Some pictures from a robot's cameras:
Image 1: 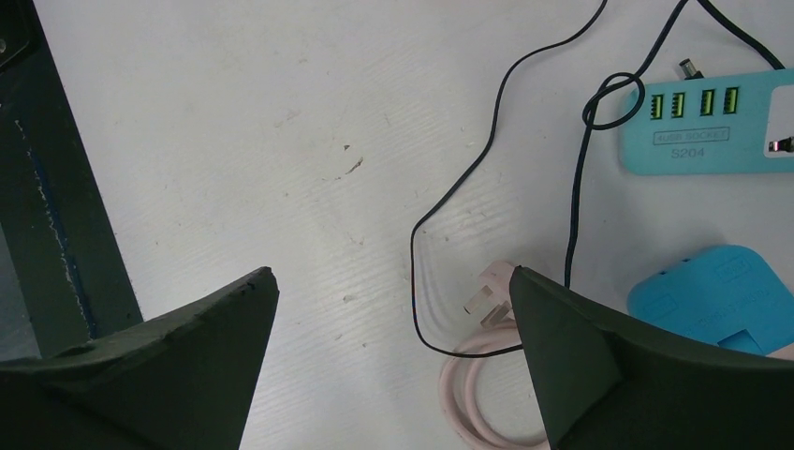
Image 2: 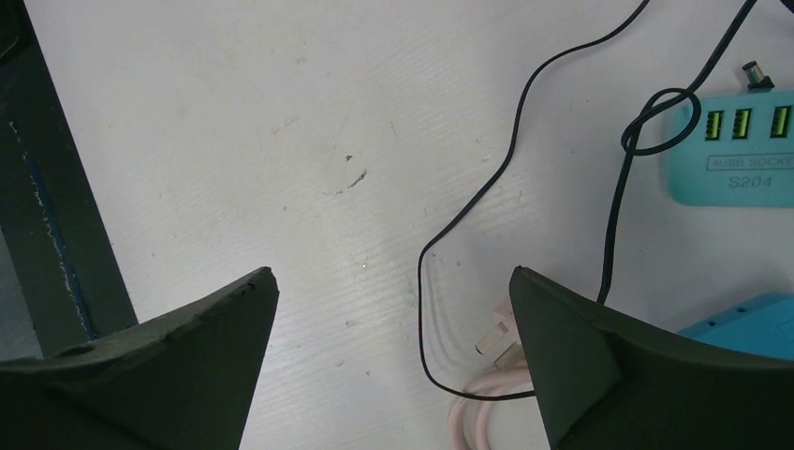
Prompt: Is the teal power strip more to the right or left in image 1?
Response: right

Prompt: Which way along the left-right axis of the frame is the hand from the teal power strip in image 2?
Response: left

